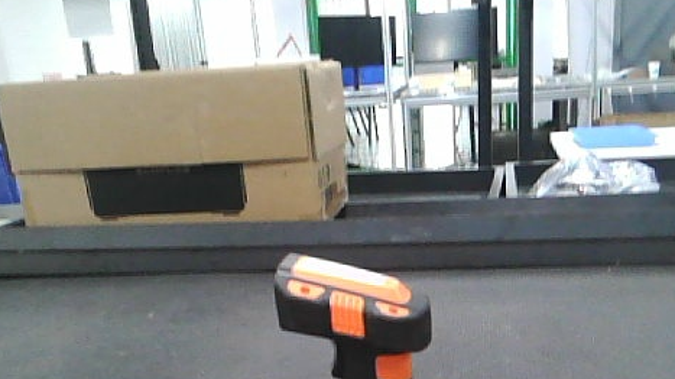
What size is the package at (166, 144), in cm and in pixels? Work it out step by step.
Actual span ≈ 51.2 cm
Edges: (8, 150), (344, 139)
Span in pixels = √((344 - 8)² + (150 - 139)²) = 336 px
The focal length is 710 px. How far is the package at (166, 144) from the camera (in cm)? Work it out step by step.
Distance from the camera = focal length · actual span / span in pixels = 710 · 51.2 / 336 = 108.2 cm
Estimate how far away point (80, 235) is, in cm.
112.7
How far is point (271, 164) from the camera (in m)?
1.068
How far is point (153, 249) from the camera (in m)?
1.112
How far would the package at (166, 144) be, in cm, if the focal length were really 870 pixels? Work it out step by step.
Distance from the camera = focal length · actual span / span in pixels = 870 · 51.2 / 336 = 132.6 cm
